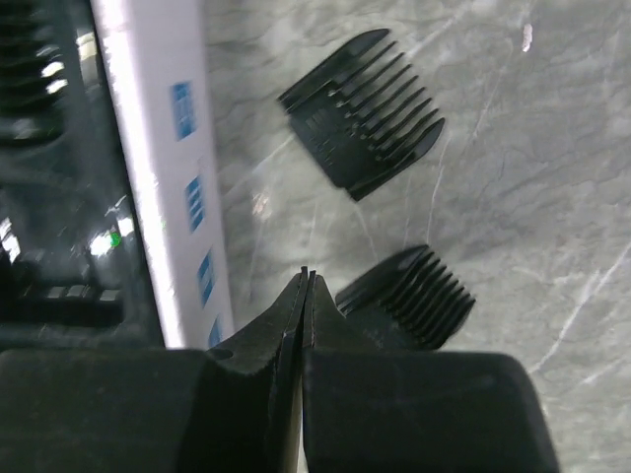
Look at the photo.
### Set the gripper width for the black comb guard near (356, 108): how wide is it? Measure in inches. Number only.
1.9

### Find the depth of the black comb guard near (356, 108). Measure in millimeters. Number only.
143

